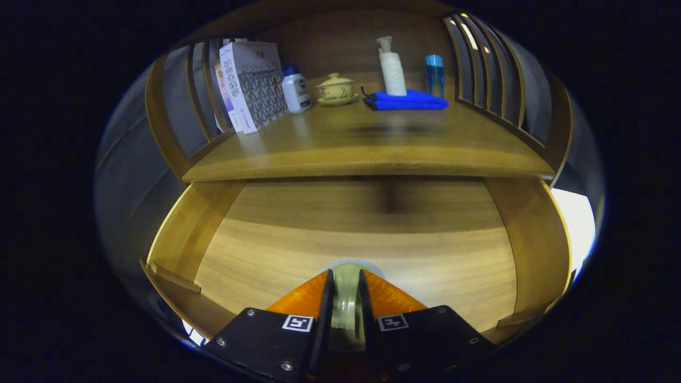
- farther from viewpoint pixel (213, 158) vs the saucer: the saucer
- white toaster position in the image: not in the image
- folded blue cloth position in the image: (408, 100)
